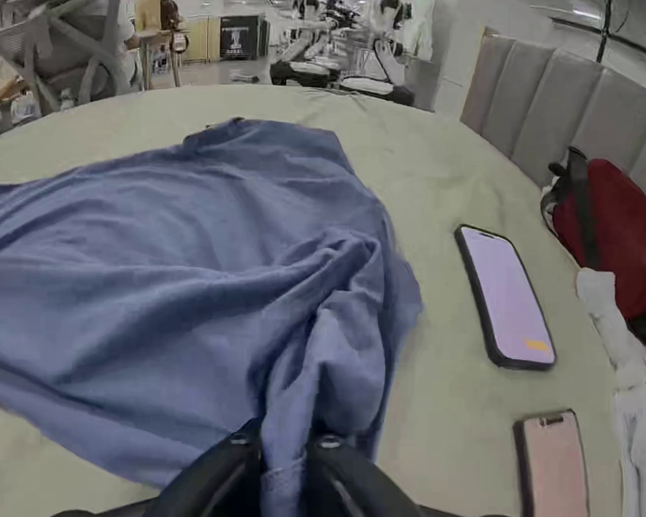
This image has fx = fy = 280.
The distance separating the surface at (168, 207) and the surface at (311, 119) is roughly 360 mm.
The distance separating the surface at (106, 494) and the surface at (496, 377) is roughly 245 mm.
The distance separating the surface at (96, 167) and the surface at (498, 495) is roughly 475 mm.
The range from the camera to the surface at (106, 494) is 70 mm.
The camera depth at the surface at (168, 207) is 207 mm.
The camera depth at the surface at (496, 377) is 161 mm.
